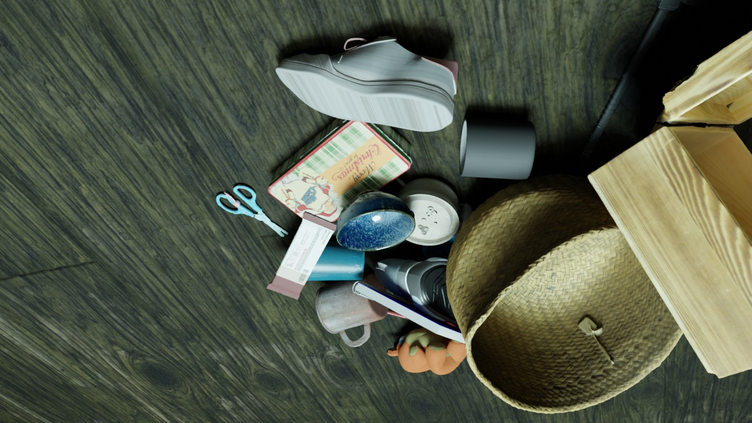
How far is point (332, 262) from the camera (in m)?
0.880
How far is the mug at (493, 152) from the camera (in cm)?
73.7
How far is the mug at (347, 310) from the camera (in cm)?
97.7
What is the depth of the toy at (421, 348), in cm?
105.4
